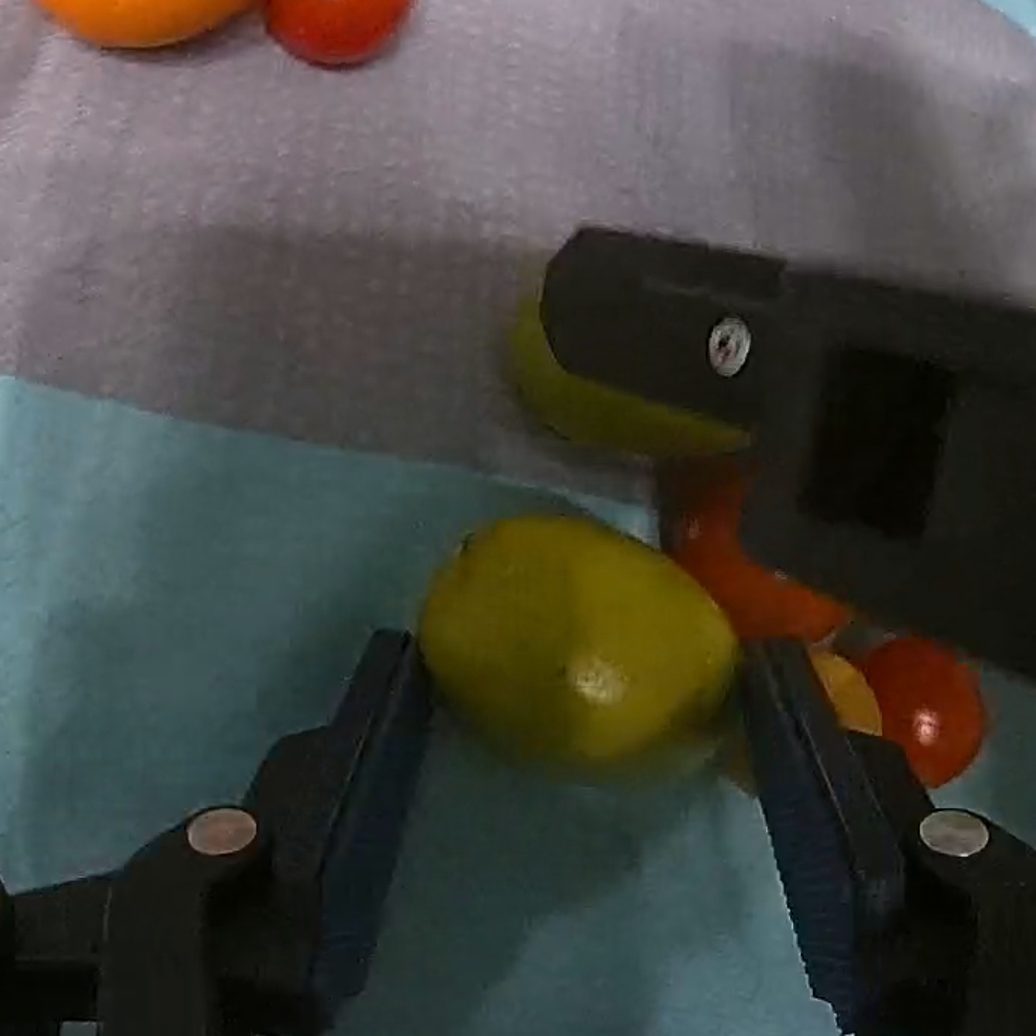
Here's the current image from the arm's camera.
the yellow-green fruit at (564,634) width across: 38 millimeters.
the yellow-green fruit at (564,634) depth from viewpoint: 104 millimeters.
